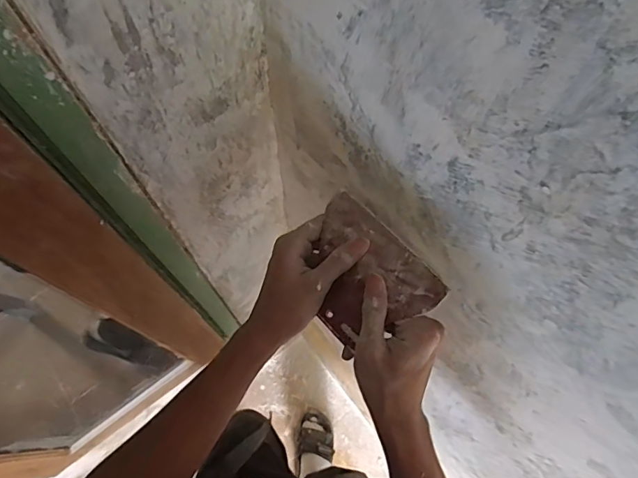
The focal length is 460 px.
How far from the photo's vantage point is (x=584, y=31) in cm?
15.3

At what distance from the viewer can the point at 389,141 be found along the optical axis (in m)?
0.30

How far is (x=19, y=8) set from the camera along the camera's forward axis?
0.23 metres

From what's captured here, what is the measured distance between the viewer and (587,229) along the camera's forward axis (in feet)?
0.67

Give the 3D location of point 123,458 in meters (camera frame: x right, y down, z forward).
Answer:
(-0.167, 0.187, 0.385)

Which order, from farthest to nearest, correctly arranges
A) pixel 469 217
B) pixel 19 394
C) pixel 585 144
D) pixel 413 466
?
pixel 19 394 > pixel 413 466 > pixel 469 217 > pixel 585 144

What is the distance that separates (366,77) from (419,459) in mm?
290

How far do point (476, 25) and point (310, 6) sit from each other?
12.9 centimetres

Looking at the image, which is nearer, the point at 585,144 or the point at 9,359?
the point at 585,144

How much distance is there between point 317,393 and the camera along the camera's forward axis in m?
1.41

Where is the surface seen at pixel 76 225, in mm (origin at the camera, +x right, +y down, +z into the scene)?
(-196, -11, 365)

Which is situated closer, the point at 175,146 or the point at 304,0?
the point at 304,0

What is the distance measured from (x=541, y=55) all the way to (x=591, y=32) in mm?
21

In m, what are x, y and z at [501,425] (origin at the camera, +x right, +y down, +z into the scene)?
(0.178, 0.182, 0.449)

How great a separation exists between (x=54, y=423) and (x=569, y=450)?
57.50 inches

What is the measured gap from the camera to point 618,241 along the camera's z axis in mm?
195

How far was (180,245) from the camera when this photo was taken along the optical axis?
20.58 inches

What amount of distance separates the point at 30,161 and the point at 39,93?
0.05m

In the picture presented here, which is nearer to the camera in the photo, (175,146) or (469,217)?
(469,217)

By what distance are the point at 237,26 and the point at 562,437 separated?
39.5 centimetres

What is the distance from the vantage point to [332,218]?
0.39 meters

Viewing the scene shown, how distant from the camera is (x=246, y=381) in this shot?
0.40 metres

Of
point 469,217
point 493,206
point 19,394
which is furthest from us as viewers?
point 19,394
